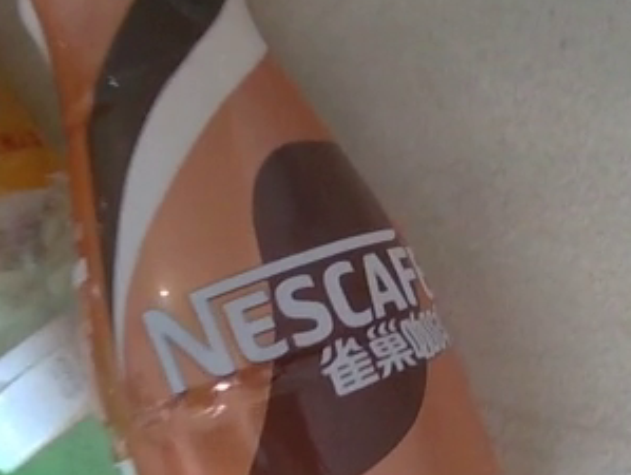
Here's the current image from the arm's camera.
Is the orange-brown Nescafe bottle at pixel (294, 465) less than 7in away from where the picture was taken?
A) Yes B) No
A

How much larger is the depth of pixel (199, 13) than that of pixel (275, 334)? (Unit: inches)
0.8in.

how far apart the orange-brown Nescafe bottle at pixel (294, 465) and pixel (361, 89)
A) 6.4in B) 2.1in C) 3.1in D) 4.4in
C

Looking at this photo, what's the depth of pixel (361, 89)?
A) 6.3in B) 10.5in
A

